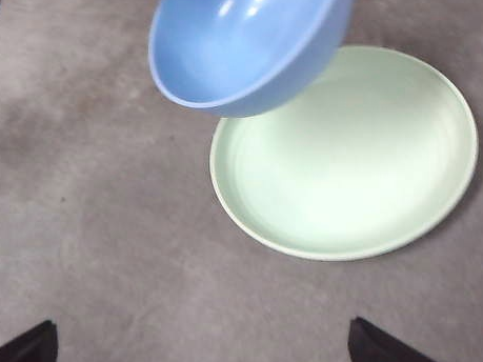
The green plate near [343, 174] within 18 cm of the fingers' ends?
No.
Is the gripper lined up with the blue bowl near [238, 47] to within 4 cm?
No.
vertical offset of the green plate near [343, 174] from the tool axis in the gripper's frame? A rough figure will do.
Down 3 cm.
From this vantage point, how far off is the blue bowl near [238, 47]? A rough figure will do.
About 35 cm.
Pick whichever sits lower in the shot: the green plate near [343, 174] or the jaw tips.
The jaw tips.
